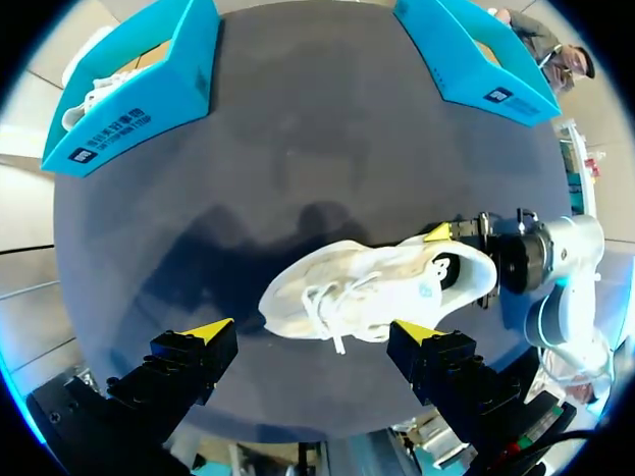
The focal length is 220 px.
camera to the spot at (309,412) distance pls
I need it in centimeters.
29.8 cm
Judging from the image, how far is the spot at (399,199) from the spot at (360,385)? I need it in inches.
12.2 in
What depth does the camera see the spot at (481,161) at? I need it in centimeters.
30.0 cm
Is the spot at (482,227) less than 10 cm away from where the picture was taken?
no
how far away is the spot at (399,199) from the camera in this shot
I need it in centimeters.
29.1 cm
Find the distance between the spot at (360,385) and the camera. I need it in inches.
11.8 in
